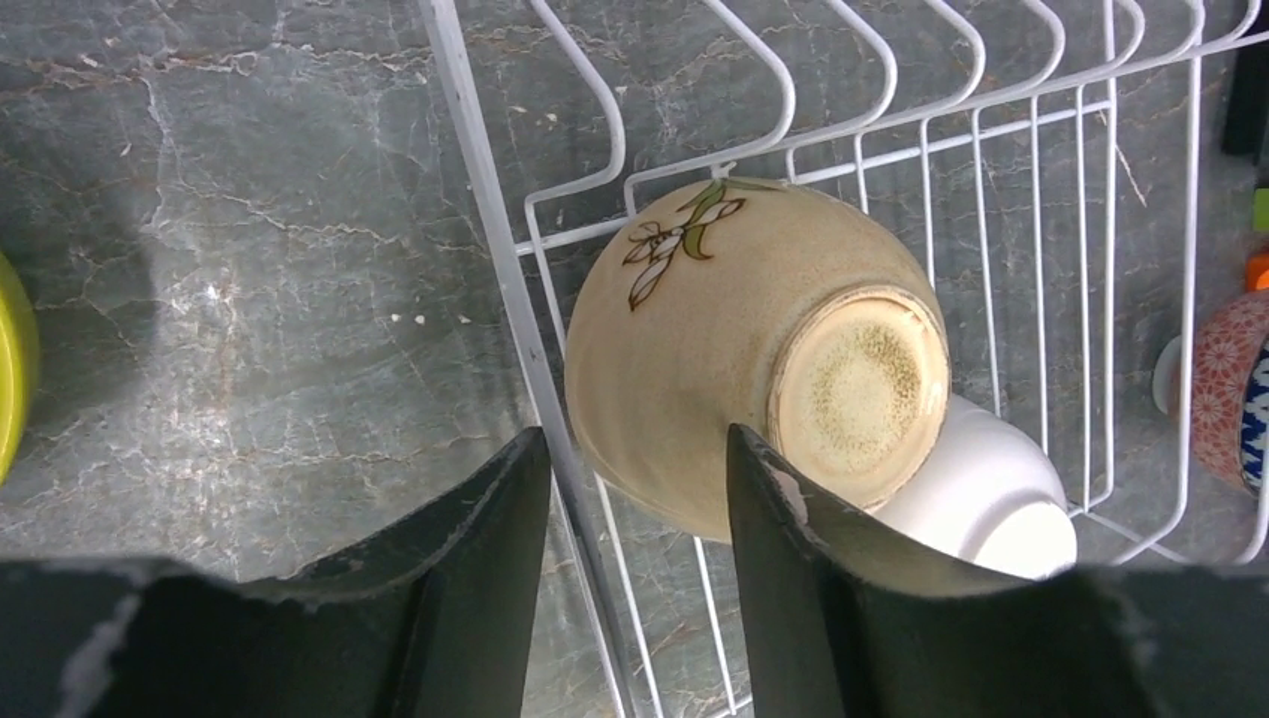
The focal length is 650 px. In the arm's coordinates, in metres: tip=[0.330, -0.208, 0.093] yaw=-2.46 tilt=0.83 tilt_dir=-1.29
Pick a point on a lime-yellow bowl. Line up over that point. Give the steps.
Lime-yellow bowl: at (20, 335)
Spot straight below the gripper: (590, 414)
Offset right in the image: about -0.121 m
Offset up in the image: about 0.026 m
Image right, in the arm's axes = (cos(yaw), sin(yaw)) = (cos(-2.46), sin(-2.46)) = (-0.777, -0.630)
Image up, in the arm's axes = (-sin(yaw), cos(yaw)) = (0.630, -0.777)
Move = offset right * image right + offset up * image up = -0.121 * (-0.777, -0.630) + 0.026 * (0.630, -0.777) = (0.110, 0.056) m
Target = tip + move = (0.330, -0.208) + (0.110, 0.056) = (0.440, -0.152) m
Distance to move = sqrt(0.110^2 + 0.056^2) = 0.123 m
Already lined up (within 0.02 m)? 0.123 >= 0.02, so no
